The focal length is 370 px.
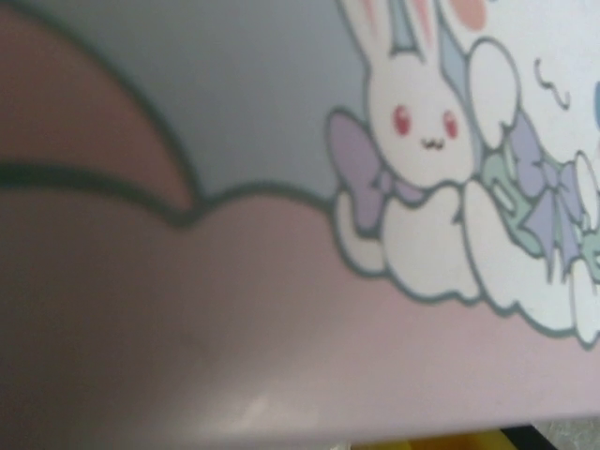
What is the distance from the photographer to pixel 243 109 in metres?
0.05

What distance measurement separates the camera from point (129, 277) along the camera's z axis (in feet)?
0.14

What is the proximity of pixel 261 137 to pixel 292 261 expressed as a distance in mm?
18

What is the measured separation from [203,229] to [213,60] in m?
0.02

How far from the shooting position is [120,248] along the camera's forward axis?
42 millimetres

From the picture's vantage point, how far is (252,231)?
50mm

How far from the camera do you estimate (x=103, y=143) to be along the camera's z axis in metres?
0.04

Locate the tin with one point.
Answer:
(282,282)

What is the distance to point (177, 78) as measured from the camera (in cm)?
4.5

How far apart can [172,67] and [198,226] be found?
0.77 inches

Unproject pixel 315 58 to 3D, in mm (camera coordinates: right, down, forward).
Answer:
(3, -26, 57)

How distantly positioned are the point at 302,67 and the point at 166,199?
29 millimetres

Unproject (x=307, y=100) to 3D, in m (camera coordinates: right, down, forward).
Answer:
(0.002, -0.019, 0.056)

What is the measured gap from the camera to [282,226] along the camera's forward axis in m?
0.05

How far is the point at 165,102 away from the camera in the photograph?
0.145 feet
